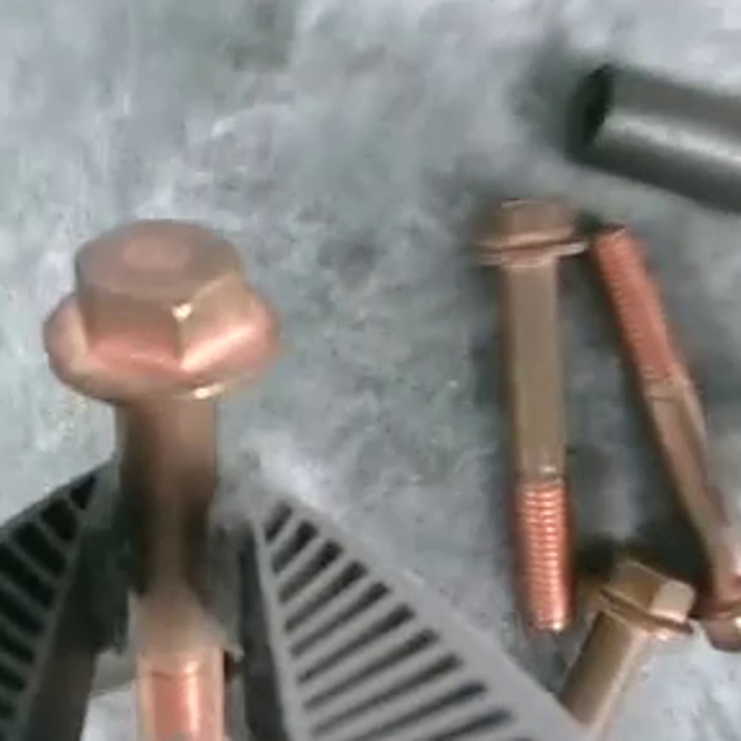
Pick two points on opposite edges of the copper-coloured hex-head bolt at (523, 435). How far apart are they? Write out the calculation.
Real size ≈ 6.8 cm
Edges: (517, 584), (533, 201)
Size in pixels = sqrt((533 - 517)^2 + (584 - 201)^2) = 383 px
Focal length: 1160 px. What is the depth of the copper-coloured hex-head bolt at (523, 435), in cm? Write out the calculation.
Depth = focal length * real size / size in pixels = 1160 * 6.8 / 383 = 20.6 cm
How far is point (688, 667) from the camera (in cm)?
20.8
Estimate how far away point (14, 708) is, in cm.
9.4
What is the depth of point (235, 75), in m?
0.198
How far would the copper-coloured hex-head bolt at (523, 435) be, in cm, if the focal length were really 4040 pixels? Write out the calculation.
Depth = focal length * real size / size in pixels = 4040 * 6.8 / 383 = 71.7 cm
